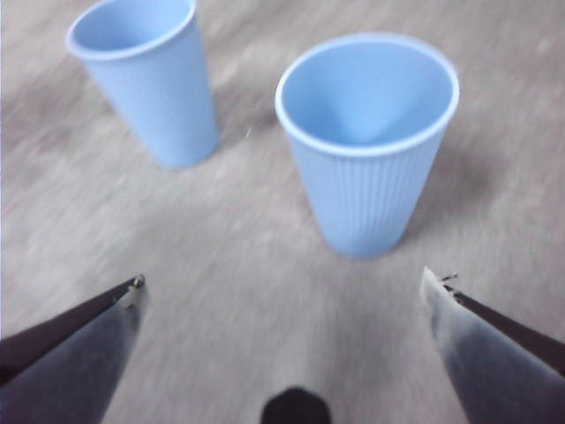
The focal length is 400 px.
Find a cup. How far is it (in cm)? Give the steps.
Position in the image: (365, 103)
Edges: (315, 219), (393, 35)
Size in pixels = sqrt((393 - 315)**2 + (219 - 35)**2) = 200 px
Actual size ~ 10.7 cm
Distance from the camera = focal length * actual size / size in pixels = 400 * 10.7 / 200 = 21.4 cm
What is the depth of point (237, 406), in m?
0.209
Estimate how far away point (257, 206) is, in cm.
28.9
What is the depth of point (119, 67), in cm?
23.3
